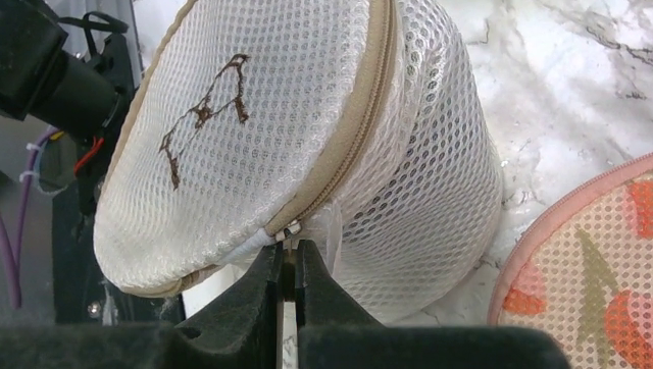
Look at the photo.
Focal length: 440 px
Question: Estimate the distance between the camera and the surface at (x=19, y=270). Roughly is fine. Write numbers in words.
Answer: Thirty-nine centimetres.

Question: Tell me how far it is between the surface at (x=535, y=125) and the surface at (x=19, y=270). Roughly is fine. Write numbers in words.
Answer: Forty-three centimetres.

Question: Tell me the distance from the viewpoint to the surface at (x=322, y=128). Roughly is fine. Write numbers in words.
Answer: Thirteen centimetres.

